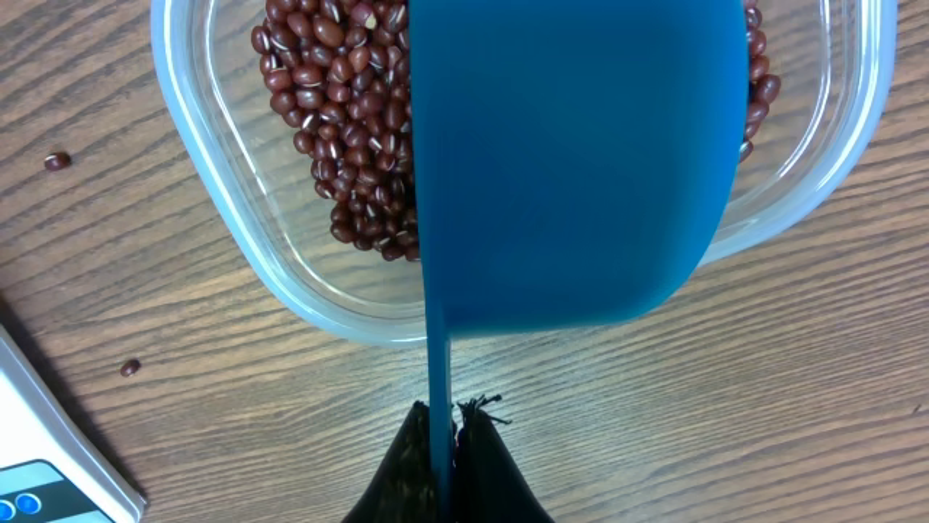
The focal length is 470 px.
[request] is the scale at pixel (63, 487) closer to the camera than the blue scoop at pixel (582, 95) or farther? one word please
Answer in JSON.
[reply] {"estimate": "farther"}
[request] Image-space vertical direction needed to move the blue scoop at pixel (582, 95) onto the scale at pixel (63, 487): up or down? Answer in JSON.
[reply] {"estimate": "down"}
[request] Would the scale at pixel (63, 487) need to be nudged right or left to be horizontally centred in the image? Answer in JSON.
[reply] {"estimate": "right"}
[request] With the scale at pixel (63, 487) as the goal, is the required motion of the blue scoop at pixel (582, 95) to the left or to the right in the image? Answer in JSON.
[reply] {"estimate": "left"}
